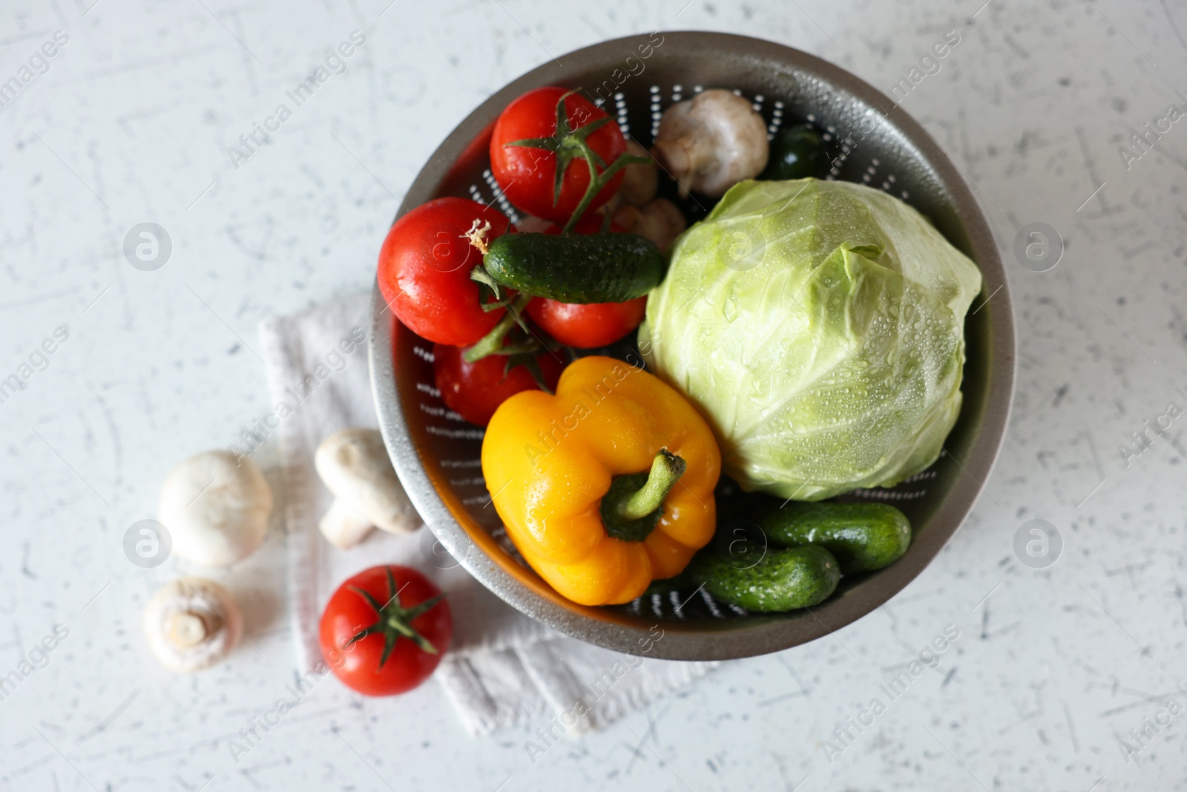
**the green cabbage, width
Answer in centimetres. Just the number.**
13.4

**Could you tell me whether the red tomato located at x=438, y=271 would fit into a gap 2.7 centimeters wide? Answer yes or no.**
No

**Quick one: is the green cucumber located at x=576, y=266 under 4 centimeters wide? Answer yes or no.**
Yes

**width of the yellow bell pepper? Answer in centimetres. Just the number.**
9.0

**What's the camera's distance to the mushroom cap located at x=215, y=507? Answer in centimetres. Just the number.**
51.5

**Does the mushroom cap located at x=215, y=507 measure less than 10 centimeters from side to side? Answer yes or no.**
Yes

